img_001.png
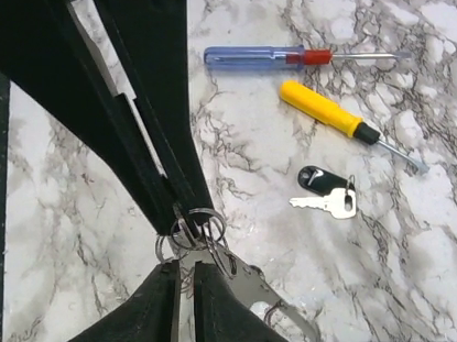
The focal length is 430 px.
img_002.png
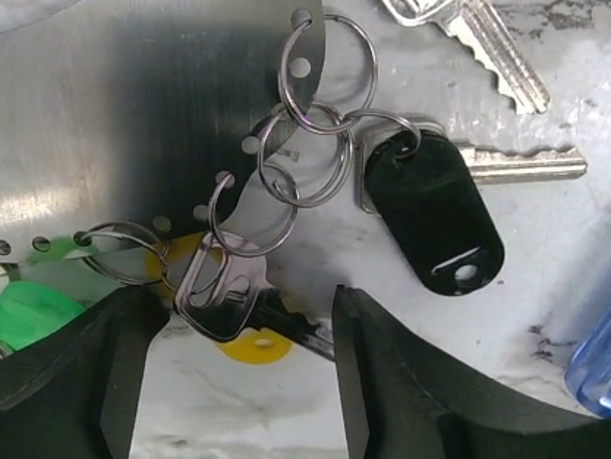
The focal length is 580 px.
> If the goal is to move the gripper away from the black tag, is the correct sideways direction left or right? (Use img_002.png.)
left
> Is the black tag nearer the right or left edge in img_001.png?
right
